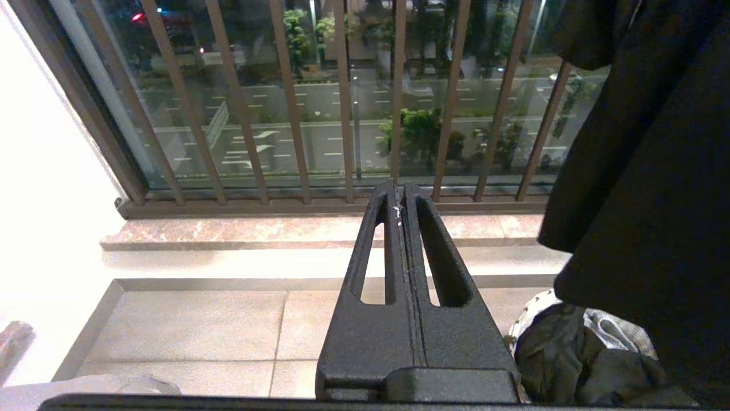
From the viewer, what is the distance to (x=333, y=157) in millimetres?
1057

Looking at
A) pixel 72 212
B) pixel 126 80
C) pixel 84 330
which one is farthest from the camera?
pixel 84 330

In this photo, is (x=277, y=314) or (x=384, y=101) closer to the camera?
(x=384, y=101)

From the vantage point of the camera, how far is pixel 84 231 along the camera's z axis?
1110 millimetres

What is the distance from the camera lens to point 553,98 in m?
0.898

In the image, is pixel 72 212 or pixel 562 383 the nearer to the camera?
pixel 562 383

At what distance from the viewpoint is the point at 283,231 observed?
1129 millimetres

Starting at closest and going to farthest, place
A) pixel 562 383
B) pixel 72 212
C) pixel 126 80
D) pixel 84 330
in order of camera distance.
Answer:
1. pixel 562 383
2. pixel 126 80
3. pixel 72 212
4. pixel 84 330

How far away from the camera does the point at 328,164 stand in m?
1.080

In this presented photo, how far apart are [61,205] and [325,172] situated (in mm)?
727

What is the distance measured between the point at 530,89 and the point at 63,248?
1.334 m

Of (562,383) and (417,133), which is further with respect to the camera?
(417,133)

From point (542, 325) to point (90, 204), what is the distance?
1.251 meters

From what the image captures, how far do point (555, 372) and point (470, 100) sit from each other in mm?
652

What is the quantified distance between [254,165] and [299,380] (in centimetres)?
63.5

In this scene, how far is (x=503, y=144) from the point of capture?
3.356 feet

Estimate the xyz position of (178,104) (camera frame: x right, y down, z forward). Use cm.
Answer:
(-47.2, -26.9, 95.4)

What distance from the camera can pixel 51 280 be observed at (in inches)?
40.46

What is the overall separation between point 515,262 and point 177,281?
1.132m

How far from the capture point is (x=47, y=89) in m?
0.898

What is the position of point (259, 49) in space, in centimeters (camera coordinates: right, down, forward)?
(-23.4, -36.0, 84.3)

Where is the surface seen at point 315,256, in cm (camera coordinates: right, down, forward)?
(-15.5, 15.2, 120.2)

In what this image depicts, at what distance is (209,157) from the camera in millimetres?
1027
